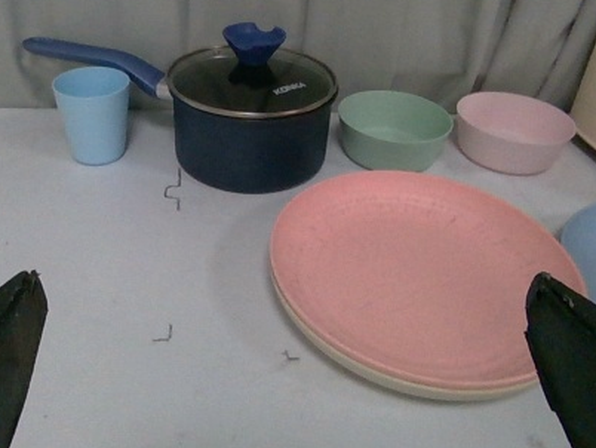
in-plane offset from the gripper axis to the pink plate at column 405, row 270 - right: 5 inches and down: 10 inches
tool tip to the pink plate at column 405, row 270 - 16 inches
